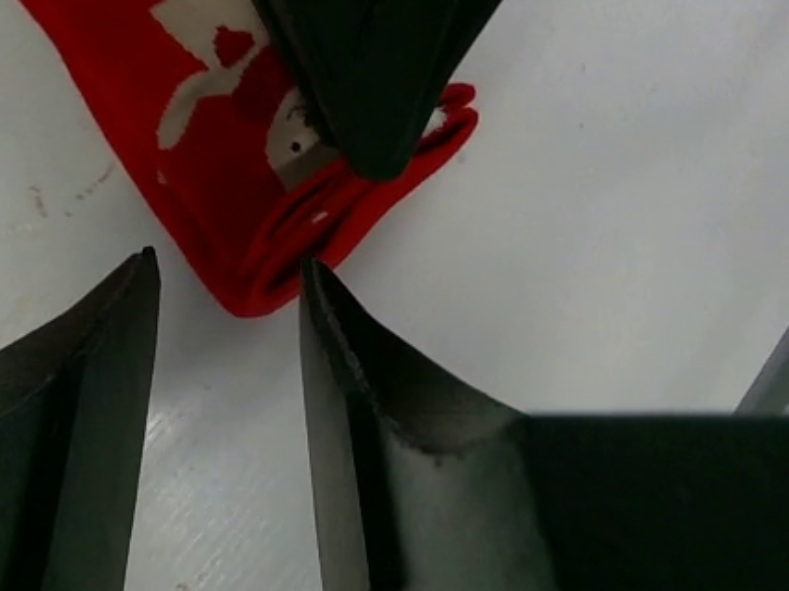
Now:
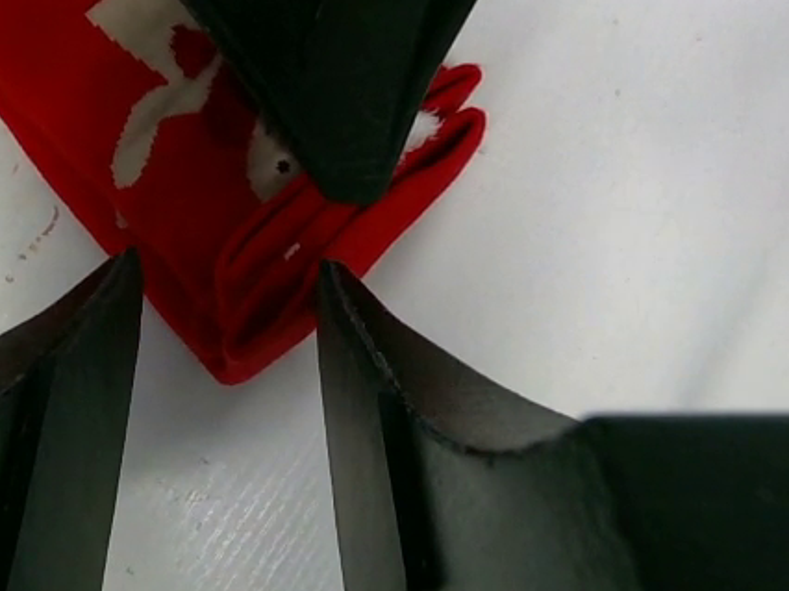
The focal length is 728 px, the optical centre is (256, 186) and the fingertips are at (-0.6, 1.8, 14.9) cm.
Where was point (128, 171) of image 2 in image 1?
[170, 137]
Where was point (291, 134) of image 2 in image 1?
[323, 116]
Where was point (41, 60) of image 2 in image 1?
[112, 42]
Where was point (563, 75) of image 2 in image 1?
[537, 106]
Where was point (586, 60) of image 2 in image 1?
[556, 96]
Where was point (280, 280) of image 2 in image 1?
[305, 240]
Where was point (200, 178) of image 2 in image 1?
[228, 150]
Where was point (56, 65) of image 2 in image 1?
[123, 48]
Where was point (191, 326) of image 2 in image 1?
[214, 276]
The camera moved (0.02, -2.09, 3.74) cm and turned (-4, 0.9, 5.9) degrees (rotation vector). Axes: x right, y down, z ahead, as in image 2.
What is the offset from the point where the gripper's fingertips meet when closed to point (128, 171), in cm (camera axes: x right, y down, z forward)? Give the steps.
In image 1: (170, 137)
Lens distortion: small
Without the rotation = (170, 137) rotated by (4, -0.9, -5.9) degrees = (151, 95)
Shift in y = 95 - 171 = -76 px
Pixels from centre = 95 - 186 = -91 px
Depth = (focal length · move down - pixels from centre · move ahead) / shift = (728 · (-2.09) - (-91) · 3.74) / (-76) = (-1521.52 - (-340.34)) / (-76) = -1181.18 / (-76) = 15.5 cm
Right of the camera = (x - centre x) · depth / focal length = (128 - 256) · 15.5 / 728 = -2.7 cm
Down from the camera = (y - centre y) · depth / focal length = (171 - 186) · 15.5 / 728 = -0.3 cm
Offset = (right, down, depth) - fingertips = (-2.7, -0.3, 15.5) - (-0.6, 1.8, 14.9) = (-2.1, -2.1, 0.6) cm
Between the fingers? no
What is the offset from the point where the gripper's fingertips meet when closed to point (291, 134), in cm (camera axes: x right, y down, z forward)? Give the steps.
In image 1: (323, 116)
Lens distortion: small
Without the rotation = (323, 116) rotated by (4, -0.9, -5.9) degrees = (302, 58)
Shift in y = 58 - 134 = -76 px
Pixels from centre = 58 - 186 = -128 px
Depth = (focal length · move down - pixels from centre · move ahead) / shift = (728 · (-2.09) - (-128) · 3.74) / (-76) = (-1521.52 - (-478.72)) / (-76) = -1042.8 / (-76) = 13.7 cm
Right of the camera = (x - centre x) · depth / focal length = (291 - 256) · 13.7 / 728 = 0.7 cm
Down from the camera = (y - centre y) · depth / focal length = (134 - 186) · 13.7 / 728 = -1.0 cm
Offset = (right, down, depth) - fingertips = (0.7, -1.0, 13.7) - (-0.6, 1.8, 14.9) = (1.3, -2.8, -1.2) cm
Between the fingers? no
